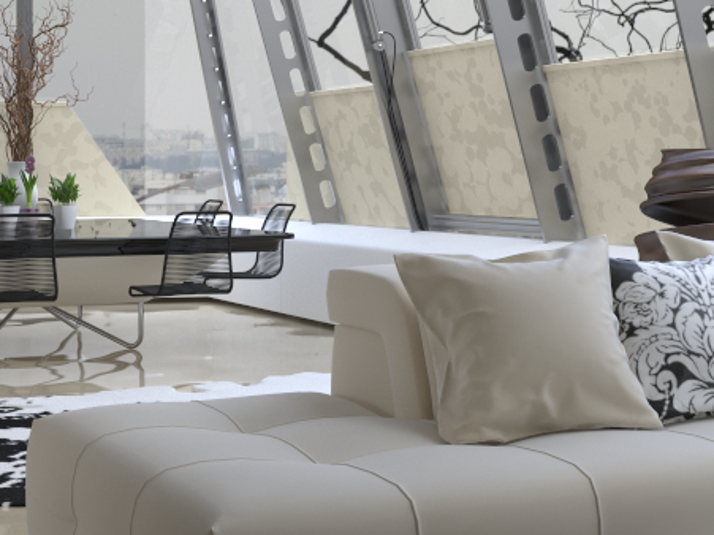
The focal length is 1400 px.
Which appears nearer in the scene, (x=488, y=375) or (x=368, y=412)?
(x=488, y=375)

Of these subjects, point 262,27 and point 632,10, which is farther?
point 262,27

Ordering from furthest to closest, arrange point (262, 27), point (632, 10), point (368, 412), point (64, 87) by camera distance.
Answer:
point (64, 87) > point (262, 27) > point (632, 10) > point (368, 412)

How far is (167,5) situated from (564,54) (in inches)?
198

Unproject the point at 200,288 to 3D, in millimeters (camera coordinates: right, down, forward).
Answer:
(-903, 120, 8121)

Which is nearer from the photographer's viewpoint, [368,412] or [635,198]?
[368,412]

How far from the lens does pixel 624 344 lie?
3.76m

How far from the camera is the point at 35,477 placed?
12.5 ft

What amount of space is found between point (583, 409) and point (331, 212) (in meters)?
7.37

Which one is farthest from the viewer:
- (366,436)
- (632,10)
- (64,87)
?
(64,87)

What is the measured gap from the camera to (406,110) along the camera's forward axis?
9.22 meters

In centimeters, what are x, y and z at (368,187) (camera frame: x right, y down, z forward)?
(8, -59, 1031)

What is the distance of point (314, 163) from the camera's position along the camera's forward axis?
1098 centimetres

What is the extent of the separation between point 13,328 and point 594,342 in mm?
7265

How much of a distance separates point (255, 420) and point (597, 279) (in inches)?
38.9

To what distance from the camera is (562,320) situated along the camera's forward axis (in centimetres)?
357

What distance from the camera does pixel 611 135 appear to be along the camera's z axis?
24.9 ft

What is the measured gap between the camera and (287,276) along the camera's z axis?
10589mm

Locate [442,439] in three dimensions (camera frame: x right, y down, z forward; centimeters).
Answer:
(21, 43, 355)

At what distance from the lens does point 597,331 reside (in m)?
3.59

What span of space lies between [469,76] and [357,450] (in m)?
5.49

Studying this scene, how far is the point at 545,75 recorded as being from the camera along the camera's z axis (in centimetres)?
796

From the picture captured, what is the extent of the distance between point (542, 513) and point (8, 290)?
190 inches
